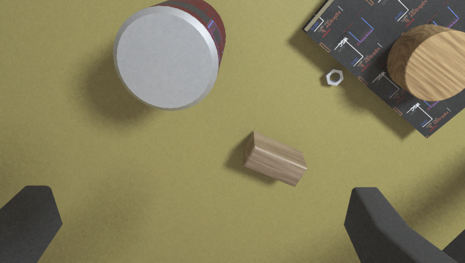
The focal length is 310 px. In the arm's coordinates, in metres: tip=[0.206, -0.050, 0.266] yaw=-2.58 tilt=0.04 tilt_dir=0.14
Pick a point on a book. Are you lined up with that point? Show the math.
Book: pixel (372, 43)
Going straight down, the gripper lands at: (228, 57)
Gap right in the picture ≈ 0.134 m
Gap up in the picture ≈ 0.021 m
Picture right, in the arm's axes = (cos(yaw), sin(yaw)) = (cos(-2.58), sin(-2.58)) = (-0.846, -0.533)
Picture up, in the arm's axes = (-sin(yaw), cos(yaw)) = (0.533, -0.846)
Move = gap right · picture right + gap up · picture up = 0.134 · (-0.846, -0.533) + 0.021 · (0.533, -0.846) = (-0.102, -0.089) m
New position = tip + move = (0.206, -0.050) + (-0.102, -0.089) = (0.104, -0.139) m
Distance to move = √((-0.102)² + (-0.089)²) = 0.135 m
Lined up (within 0.02 m)? 0.135 ≥ 0.02, so no
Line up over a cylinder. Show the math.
Cylinder: pixel (429, 62)
Going straight down, the gripper lands at: (228, 57)
Gap right in the picture ≈ 0.168 m
Gap up in the picture ≈ 0.013 m
Picture right, in the arm's axes = (cos(yaw), sin(yaw)) = (cos(-2.58), sin(-2.58)) = (-0.846, -0.533)
Picture up, in the arm's axes = (-sin(yaw), cos(yaw)) = (0.533, -0.846)
Move = gap right · picture right + gap up · picture up = 0.168 · (-0.846, -0.533) + 0.013 · (0.533, -0.846) = (-0.135, -0.101) m
New position = tip + move = (0.206, -0.050) + (-0.135, -0.101) = (0.071, -0.151) m
Distance to move = √((-0.135)² + (-0.101)²) = 0.169 m
Already lined up (within 0.02 m)? 0.169 ≥ 0.02, so no
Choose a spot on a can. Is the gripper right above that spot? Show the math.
Can: pixel (170, 53)
Going straight down, the gripper lands at: (228, 57)
Gap right in the picture ≈ -0.035 m
Gap up in the picture ≈ 0.028 m
Picture right, in the arm's axes = (cos(yaw), sin(yaw)) = (cos(-2.58), sin(-2.58)) = (-0.846, -0.533)
Picture up, in the arm's axes = (-sin(yaw), cos(yaw)) = (0.533, -0.846)
Move = gap right · picture right + gap up · picture up = -0.035 · (-0.846, -0.533) + 0.028 · (0.533, -0.846) = (0.045, -0.005) m
New position = tip + move = (0.206, -0.050) + (0.045, -0.005) = (0.251, -0.055) m
Distance to move = √(0.045² + (-0.005)²) = 0.045 m
Lined up (within 0.02 m)? 0.045 ≥ 0.02, so no
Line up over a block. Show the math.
Block: pixel (274, 159)
Going straight down, the gripper lands at: (228, 57)
Gap right in the picture ≈ 0.051 m
Gap up in the picture ≈ -0.098 m
Picture right, in the arm's axes = (cos(yaw), sin(yaw)) = (cos(-2.58), sin(-2.58)) = (-0.846, -0.533)
Picture up, in the arm's axes = (-sin(yaw), cos(yaw)) = (0.533, -0.846)
Move = gap right · picture right + gap up · picture up = 0.051 · (-0.846, -0.533) + (-0.098) · (0.533, -0.846) = (-0.095, 0.056) m
New position = tip + move = (0.206, -0.050) + (-0.095, 0.056) = (0.111, 0.006) m
Distance to move = √((-0.095)² + 0.056²) = 0.110 m
Already lined up (within 0.02 m)? 0.110 ≥ 0.02, so no
